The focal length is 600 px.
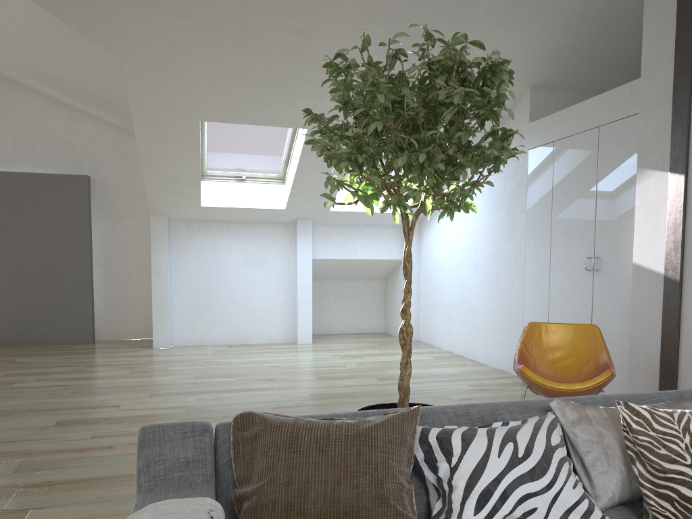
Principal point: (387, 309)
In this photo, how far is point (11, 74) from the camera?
7385mm

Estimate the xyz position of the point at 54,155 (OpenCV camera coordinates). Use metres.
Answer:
(-4.48, -2.07, 8.06)

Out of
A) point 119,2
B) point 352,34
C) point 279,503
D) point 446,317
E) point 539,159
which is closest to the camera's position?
point 279,503

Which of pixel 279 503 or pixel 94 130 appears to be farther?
pixel 94 130

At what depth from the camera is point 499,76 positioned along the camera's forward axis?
2.00m

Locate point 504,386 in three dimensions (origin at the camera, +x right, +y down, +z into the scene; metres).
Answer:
(1.09, 0.72, 5.60)

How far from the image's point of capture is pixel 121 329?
849cm

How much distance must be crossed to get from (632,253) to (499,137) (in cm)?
272

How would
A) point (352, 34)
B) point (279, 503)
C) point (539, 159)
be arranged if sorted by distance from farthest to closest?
point (539, 159) → point (352, 34) → point (279, 503)

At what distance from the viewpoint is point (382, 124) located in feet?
6.60

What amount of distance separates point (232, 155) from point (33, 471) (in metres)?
4.75

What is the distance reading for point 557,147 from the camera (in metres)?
5.37

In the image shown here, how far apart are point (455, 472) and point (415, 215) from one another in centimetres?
102

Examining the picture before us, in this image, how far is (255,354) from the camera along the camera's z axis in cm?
731

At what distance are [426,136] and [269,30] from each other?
10.7 feet

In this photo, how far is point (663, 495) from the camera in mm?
1714

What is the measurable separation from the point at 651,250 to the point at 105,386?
4659 millimetres

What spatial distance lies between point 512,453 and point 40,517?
220 centimetres

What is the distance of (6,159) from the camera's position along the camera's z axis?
25.9ft

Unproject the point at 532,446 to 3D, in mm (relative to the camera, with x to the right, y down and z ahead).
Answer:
(428, 404, 1768)

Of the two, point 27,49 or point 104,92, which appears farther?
point 104,92

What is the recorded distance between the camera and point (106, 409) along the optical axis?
4.61 metres

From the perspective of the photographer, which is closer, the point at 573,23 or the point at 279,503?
the point at 279,503
